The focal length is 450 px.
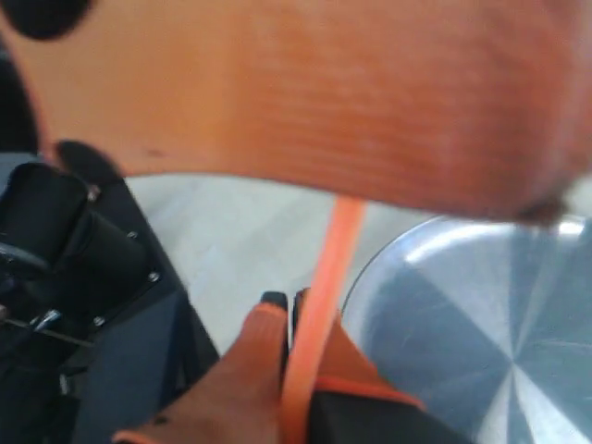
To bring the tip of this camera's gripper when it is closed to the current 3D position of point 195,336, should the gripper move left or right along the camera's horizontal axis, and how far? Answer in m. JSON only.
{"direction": "left", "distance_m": 0.101}

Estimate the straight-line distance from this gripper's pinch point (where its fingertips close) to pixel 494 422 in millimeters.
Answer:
273

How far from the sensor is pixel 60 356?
497 mm

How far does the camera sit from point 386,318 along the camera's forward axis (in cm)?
38.7

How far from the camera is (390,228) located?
43.9 cm

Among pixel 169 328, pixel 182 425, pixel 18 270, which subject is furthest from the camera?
pixel 169 328

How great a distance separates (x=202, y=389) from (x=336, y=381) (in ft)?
0.071

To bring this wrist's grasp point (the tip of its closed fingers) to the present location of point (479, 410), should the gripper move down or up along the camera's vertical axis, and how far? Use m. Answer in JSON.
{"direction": "down", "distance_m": 0.115}

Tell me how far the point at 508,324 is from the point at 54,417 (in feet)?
2.987

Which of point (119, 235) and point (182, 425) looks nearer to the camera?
point (182, 425)

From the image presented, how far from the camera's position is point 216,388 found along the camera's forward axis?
0.073 m

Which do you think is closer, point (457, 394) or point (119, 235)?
point (457, 394)

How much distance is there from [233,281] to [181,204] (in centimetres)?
14.8

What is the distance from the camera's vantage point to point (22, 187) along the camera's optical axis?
398 mm

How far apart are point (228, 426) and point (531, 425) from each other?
0.326 meters

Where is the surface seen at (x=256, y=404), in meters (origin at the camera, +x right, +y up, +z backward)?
(-0.006, -0.030, -0.068)

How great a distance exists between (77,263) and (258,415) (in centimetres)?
42.0

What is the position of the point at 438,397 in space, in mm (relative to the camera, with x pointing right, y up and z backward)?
(107, -144, -341)

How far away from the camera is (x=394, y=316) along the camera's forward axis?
38.6cm

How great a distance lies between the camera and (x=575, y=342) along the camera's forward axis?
0.330 m

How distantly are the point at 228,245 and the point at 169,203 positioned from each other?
12.5 centimetres

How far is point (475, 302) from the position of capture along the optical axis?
0.370 metres

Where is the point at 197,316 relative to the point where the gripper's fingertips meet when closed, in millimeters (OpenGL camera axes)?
(-99, -84, -348)

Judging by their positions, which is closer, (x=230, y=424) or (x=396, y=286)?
(x=230, y=424)

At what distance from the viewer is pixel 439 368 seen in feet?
1.156

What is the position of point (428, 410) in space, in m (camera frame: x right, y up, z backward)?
(0.099, -0.152, -0.339)

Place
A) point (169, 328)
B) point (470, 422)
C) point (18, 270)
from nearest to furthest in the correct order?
point (470, 422), point (18, 270), point (169, 328)
